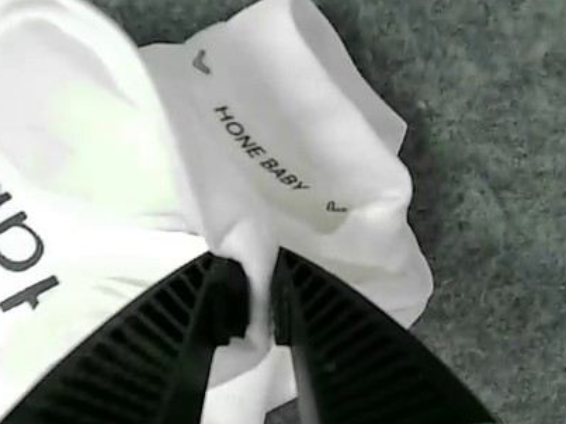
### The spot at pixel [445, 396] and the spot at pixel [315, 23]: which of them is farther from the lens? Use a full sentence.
Comparing the spot at pixel [445, 396] with the spot at pixel [315, 23], the object at greater depth is the spot at pixel [315, 23].

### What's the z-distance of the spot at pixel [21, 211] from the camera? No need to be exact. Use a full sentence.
In this image, the depth of the spot at pixel [21, 211] is roughly 156 millimeters.

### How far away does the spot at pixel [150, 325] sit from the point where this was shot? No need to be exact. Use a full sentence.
The camera's distance to the spot at pixel [150, 325] comes out to 103 millimeters.

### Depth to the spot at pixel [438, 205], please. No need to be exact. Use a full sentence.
Along the camera's viewing axis, the spot at pixel [438, 205] is 169 millimeters out.

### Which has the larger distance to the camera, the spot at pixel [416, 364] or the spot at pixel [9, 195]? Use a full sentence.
Of the spot at pixel [416, 364] and the spot at pixel [9, 195], the one farther from the camera is the spot at pixel [9, 195].

